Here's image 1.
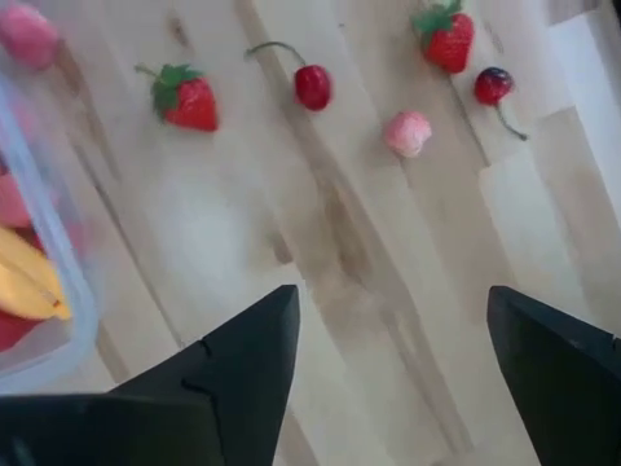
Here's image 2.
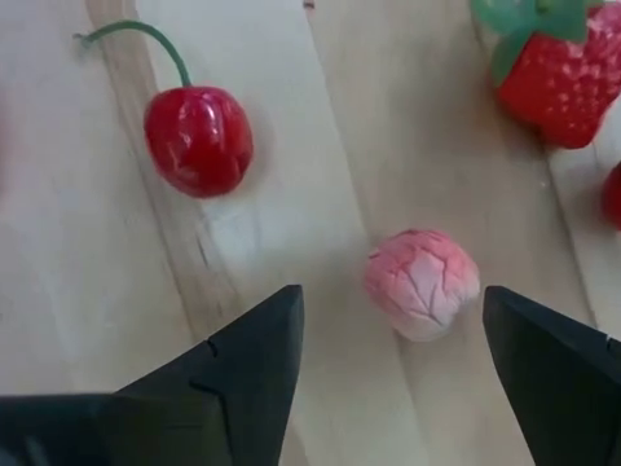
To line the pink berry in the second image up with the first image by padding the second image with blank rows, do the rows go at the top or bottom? bottom
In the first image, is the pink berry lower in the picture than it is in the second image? no
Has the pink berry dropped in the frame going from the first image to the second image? yes
